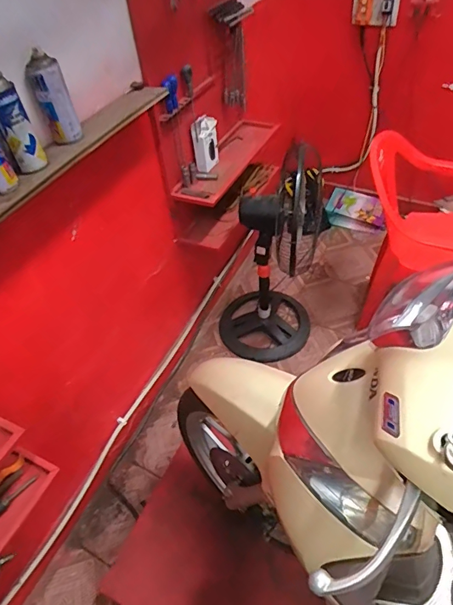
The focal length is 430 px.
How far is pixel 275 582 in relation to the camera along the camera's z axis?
45.32 inches

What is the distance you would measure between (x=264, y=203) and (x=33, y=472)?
0.955m

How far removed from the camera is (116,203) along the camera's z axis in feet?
3.681

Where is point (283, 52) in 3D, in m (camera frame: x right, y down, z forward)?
(0.219, -0.963, 1.671)

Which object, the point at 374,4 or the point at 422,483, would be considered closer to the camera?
the point at 422,483

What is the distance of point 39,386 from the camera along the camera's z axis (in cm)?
110.0

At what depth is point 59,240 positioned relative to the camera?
0.970 metres

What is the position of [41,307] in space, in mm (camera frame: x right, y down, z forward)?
(-437, 12, 1022)

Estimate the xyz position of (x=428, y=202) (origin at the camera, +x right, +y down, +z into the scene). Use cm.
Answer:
(95.7, -47.4, 205.3)

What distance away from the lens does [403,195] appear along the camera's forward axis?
212.0 cm

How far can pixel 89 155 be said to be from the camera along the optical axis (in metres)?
0.897

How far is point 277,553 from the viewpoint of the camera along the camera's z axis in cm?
117.5

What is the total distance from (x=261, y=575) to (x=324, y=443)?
807mm

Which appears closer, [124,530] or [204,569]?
[204,569]

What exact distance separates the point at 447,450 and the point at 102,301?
1.070 metres

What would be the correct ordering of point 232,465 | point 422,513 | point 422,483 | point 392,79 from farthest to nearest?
point 392,79, point 232,465, point 422,513, point 422,483

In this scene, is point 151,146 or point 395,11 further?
point 395,11

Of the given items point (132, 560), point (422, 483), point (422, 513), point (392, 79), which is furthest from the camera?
point (392, 79)

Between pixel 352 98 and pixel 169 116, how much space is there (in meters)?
1.077

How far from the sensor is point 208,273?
70.17 inches

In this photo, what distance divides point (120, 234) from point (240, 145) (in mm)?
618

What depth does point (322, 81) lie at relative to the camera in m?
1.846

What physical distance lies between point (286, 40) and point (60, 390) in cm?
148.9
